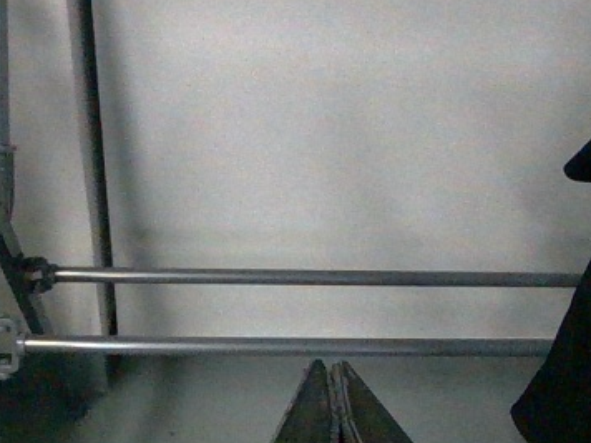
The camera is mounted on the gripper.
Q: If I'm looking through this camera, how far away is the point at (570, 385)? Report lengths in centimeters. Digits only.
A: 92.5
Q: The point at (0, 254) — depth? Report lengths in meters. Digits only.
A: 1.007
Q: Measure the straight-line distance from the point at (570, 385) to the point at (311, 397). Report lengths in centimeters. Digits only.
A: 94.2
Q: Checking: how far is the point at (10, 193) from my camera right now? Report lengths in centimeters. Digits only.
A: 99.4
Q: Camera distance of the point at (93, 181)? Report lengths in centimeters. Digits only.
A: 144.8
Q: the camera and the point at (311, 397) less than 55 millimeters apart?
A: No.
